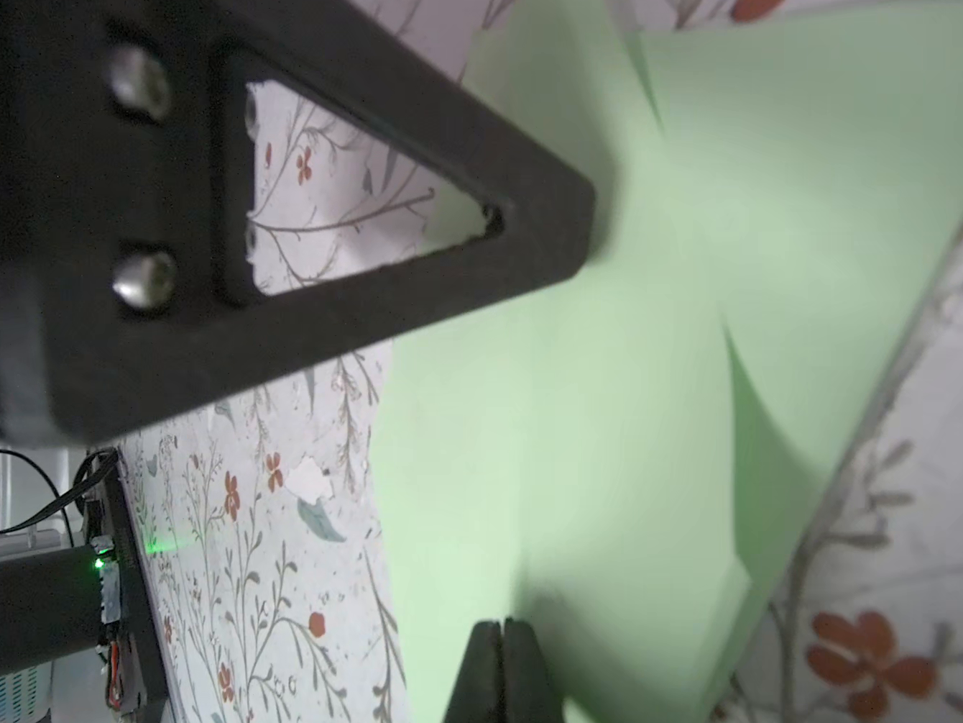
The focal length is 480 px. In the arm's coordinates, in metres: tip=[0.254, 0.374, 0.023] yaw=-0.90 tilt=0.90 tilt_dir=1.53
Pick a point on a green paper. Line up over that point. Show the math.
Green paper: at (616, 427)
Going straight down, the gripper lands at: (520, 640)
Error right in the image ≈ 0.024 m
Error up in the image ≈ 0.041 m
Image right, in the arm's axes = (cos(yaw), sin(yaw)) = (cos(-0.90), sin(-0.90)) = (0.622, -0.783)
Image up, in the arm's axes = (-sin(yaw), cos(yaw)) = (0.783, 0.622)
Move = error right × image right + error up × image up = 0.024 × (0.622, -0.783) + 0.041 × (0.783, 0.622) = (0.047, 0.007) m
Target = tip + move = (0.254, 0.374) + (0.047, 0.007) = (0.301, 0.381) m
Distance to move = √(0.047² + 0.007²) = 0.048 m
Lined up already (within 0.02 m)? 0.048 ≥ 0.02, so no
